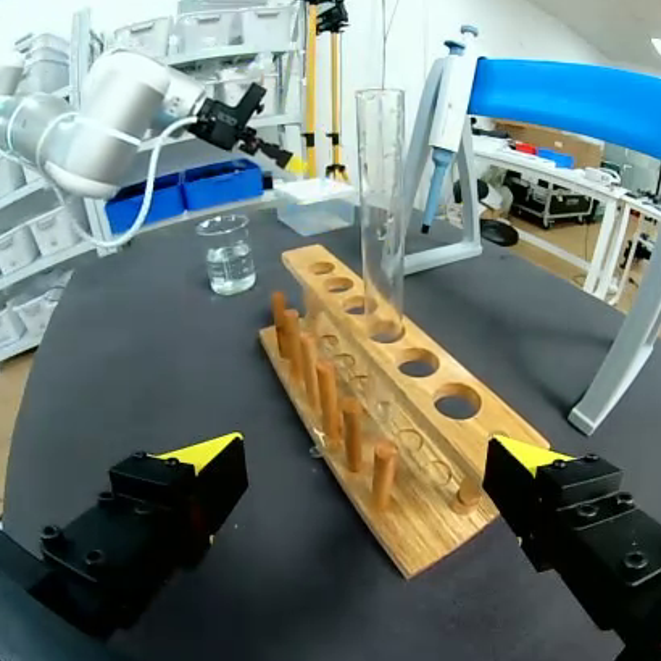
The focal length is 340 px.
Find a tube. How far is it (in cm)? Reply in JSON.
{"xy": [381, 105], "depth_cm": 11.4}
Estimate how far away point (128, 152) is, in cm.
27.1
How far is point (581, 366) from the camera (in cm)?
27.7
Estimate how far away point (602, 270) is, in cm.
149.6
